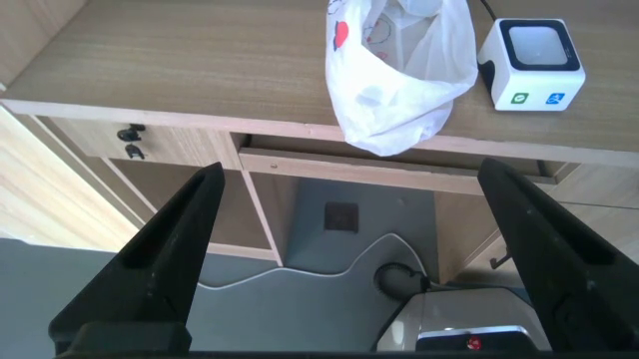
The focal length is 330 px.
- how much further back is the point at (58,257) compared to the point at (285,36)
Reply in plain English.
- The depth of the point at (58,257) minus the depth of the point at (285,36) comes out to 56.9 centimetres.
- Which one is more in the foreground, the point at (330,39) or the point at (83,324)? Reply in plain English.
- In this photo, of the point at (330,39) and the point at (83,324), the one closer to the camera is the point at (83,324).
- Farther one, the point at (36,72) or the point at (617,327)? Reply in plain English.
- Of the point at (36,72) and the point at (617,327), the more distant from the viewpoint is the point at (36,72).
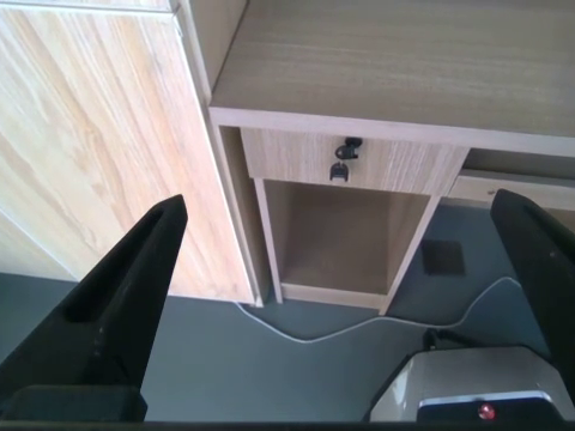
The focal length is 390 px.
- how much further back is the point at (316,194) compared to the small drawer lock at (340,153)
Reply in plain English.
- The depth of the point at (316,194) minus the depth of the small drawer lock at (340,153) comes out to 60.9 centimetres.
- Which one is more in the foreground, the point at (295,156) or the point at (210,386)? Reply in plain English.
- In this photo, of the point at (295,156) and the point at (210,386), the one closer to the camera is the point at (295,156).
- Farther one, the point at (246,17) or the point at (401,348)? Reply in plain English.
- Of the point at (246,17) and the point at (401,348), the more distant from the viewpoint is the point at (401,348).
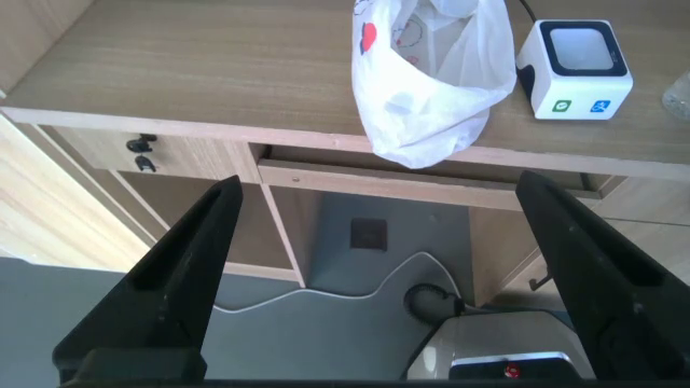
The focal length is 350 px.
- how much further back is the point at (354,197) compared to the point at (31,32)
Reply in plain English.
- The depth of the point at (354,197) minus the depth of the point at (31,32) comes out to 71.1 centimetres.
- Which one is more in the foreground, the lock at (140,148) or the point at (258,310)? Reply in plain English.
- In this photo, of the lock at (140,148) and the point at (258,310), the one closer to the camera is the lock at (140,148).
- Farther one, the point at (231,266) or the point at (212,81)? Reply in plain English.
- Of the point at (231,266) and the point at (212,81), the more distant from the viewpoint is the point at (231,266).
